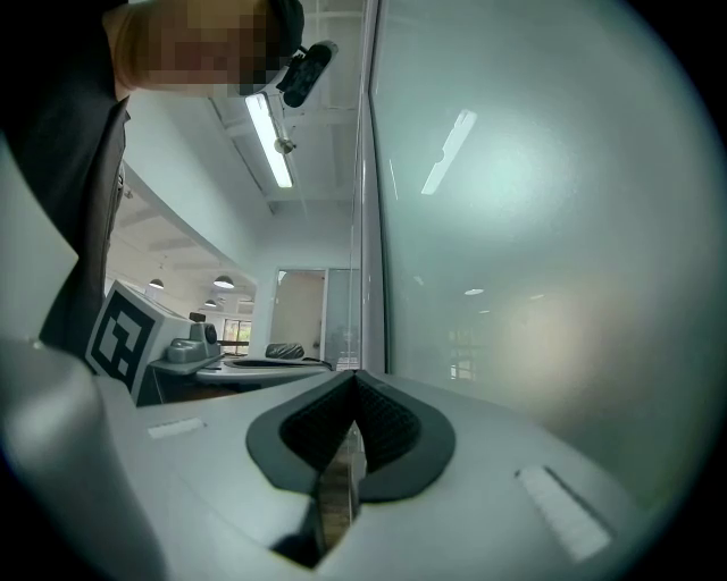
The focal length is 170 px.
If I drew a straight line from the surface at 341,204 to the surface at 367,345, how long would it be?
12.1 ft.
If you stretched a string from the surface at 295,354 straight to the surface at 245,211, how long would it be?
9.1 ft.
Camera-to-surface at 272,322 range?
9.6 ft.
Would you say the surface at 326,348 lies more than 17 ft from where the camera is?
No.
